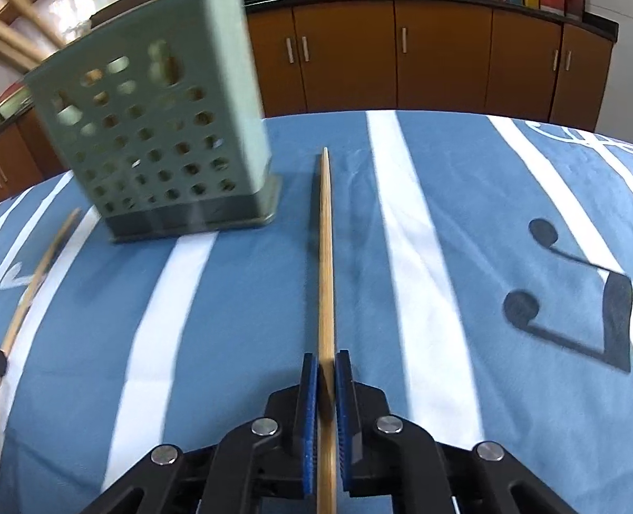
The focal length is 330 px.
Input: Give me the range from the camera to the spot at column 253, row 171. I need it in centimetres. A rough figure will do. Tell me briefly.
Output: Depth: 17 cm.
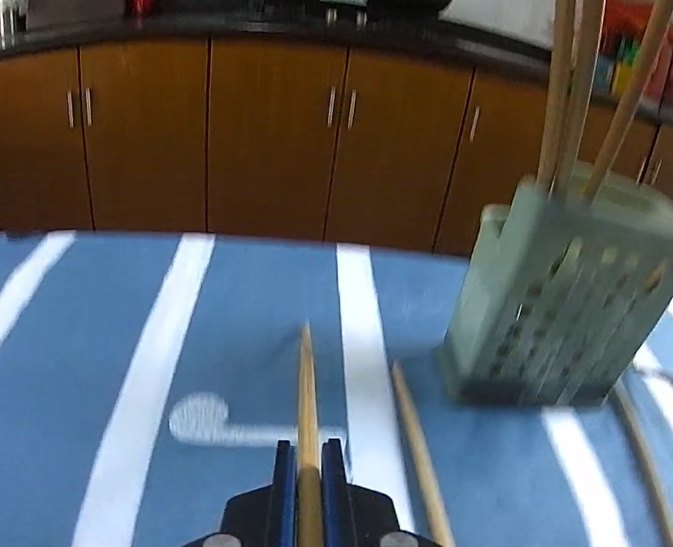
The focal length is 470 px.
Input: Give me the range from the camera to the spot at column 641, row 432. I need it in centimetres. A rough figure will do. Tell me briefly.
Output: Depth: 27 cm.
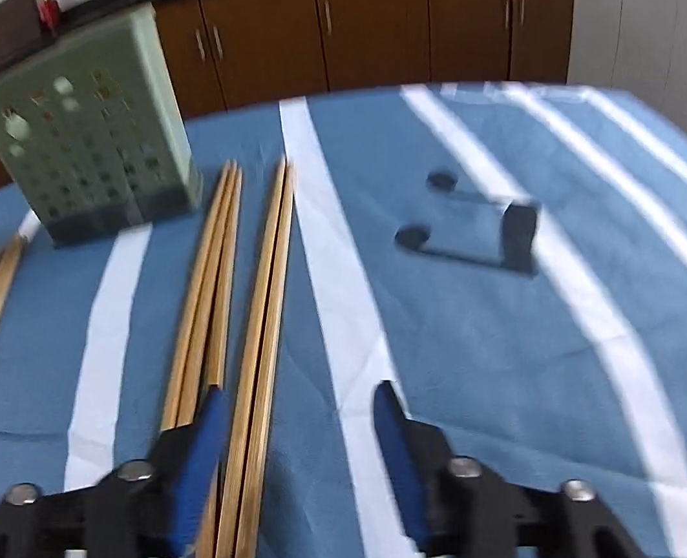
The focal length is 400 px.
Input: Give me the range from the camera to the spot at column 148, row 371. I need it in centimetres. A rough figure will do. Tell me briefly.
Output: Depth: 17 cm.
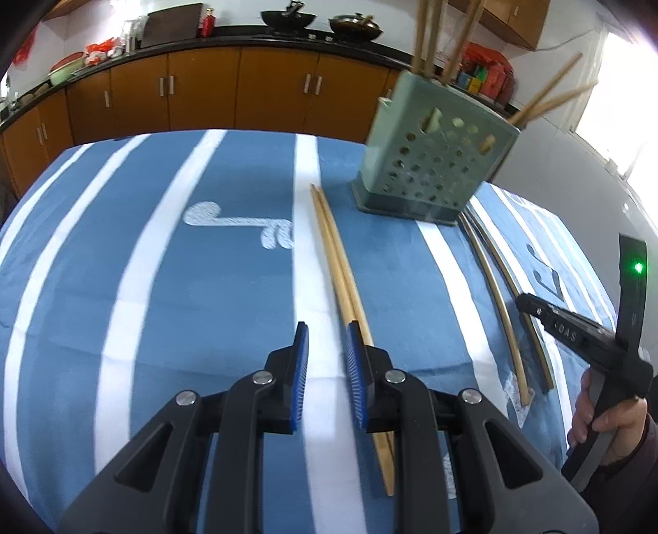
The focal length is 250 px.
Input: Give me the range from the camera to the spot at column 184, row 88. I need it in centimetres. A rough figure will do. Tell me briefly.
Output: Depth: 87 cm.
